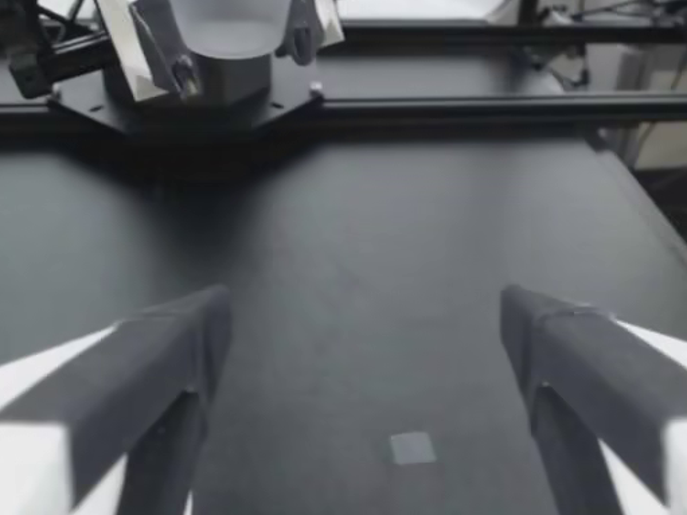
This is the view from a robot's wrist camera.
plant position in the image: Plant not found
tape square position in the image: x=413, y=448
